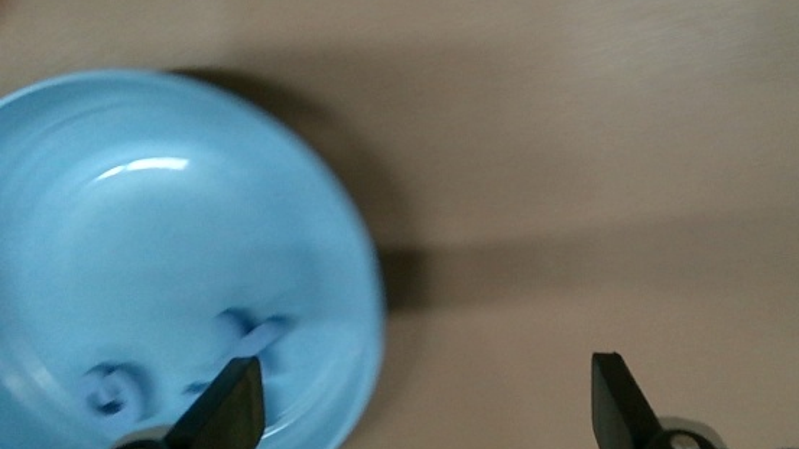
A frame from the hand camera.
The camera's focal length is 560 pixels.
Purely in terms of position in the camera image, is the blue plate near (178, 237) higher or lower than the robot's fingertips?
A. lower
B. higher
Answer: B
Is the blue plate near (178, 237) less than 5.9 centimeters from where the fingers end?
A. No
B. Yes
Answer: A
